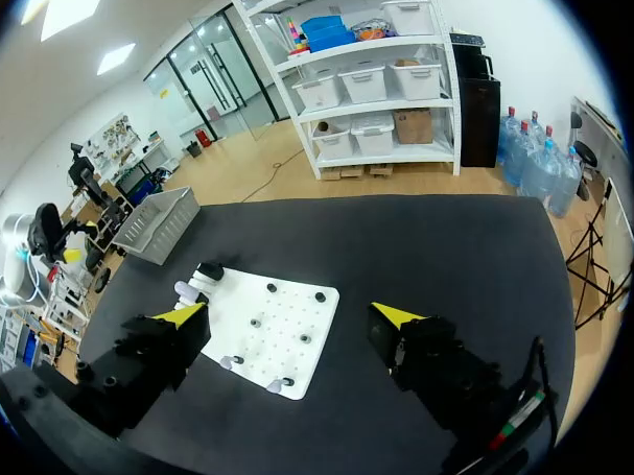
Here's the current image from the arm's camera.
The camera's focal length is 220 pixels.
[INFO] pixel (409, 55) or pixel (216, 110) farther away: Pixel (216, 110).
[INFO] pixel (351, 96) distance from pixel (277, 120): 2.57m.
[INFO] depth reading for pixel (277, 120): 3.37m.
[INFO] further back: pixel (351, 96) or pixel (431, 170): Pixel (431, 170).
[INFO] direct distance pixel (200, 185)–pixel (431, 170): 2.75m.
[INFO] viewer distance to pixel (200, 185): 2.65m.
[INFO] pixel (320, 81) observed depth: 1.17m.
